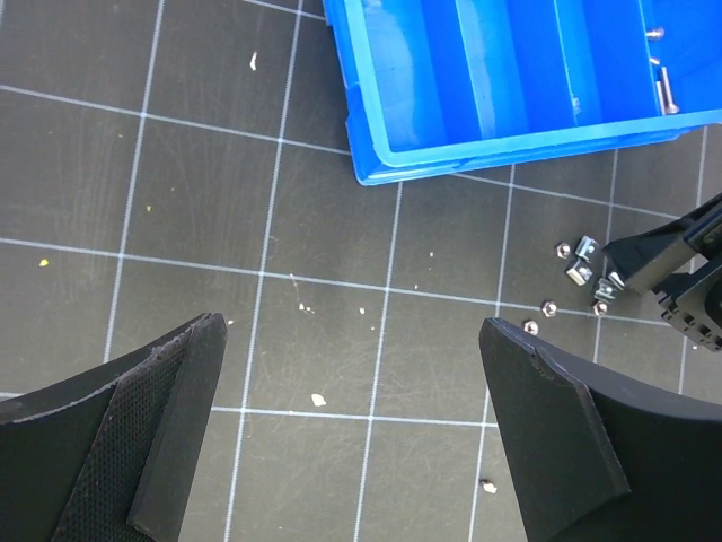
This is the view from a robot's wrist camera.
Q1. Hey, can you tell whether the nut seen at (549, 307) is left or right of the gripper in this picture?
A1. right

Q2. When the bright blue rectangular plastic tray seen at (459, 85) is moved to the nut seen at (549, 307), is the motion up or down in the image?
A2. down

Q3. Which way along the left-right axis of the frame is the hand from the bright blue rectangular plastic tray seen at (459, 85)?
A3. left

